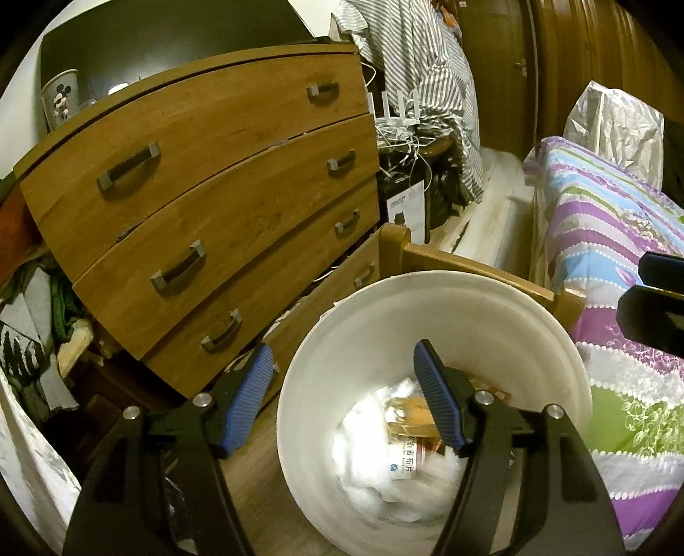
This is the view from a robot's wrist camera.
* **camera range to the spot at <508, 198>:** 1.33 m
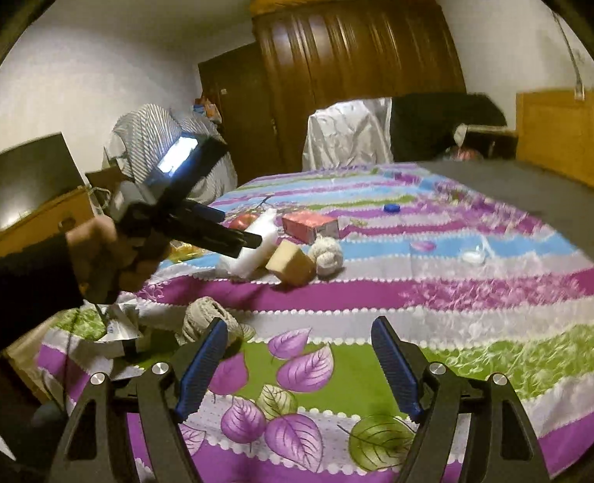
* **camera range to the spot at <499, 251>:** 0.26 m
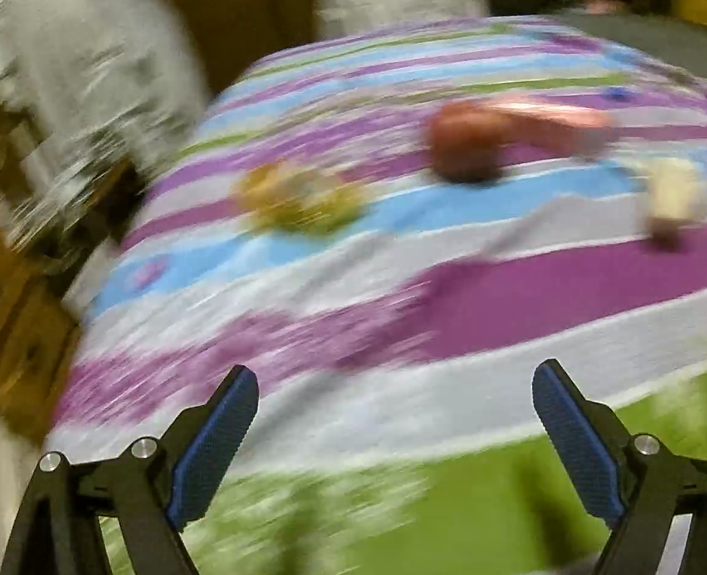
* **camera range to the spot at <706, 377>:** 0.12 m
